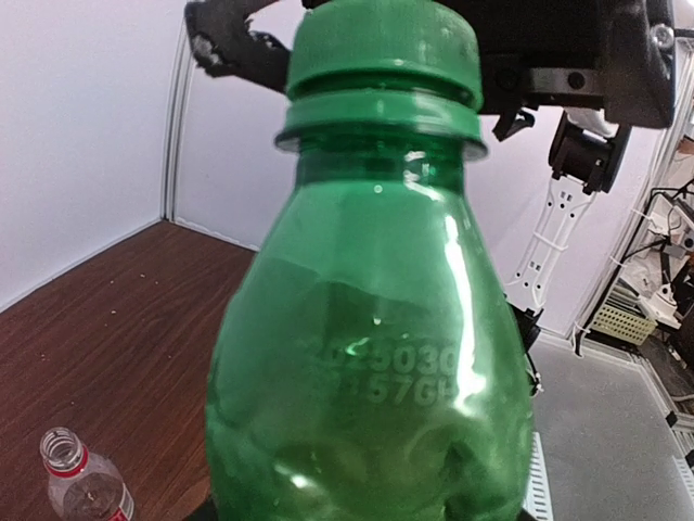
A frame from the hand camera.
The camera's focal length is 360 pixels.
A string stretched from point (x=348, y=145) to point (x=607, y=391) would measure 79 cm.
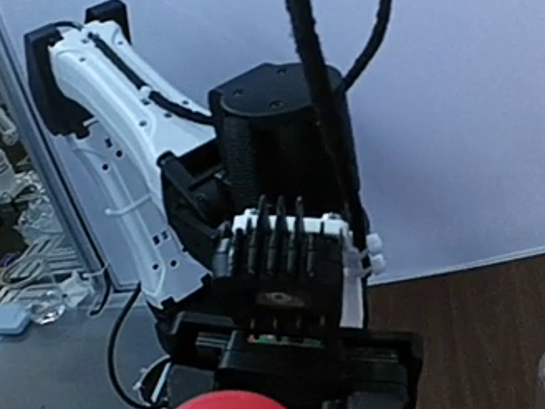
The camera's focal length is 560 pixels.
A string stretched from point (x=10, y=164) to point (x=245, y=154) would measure 131 cm.
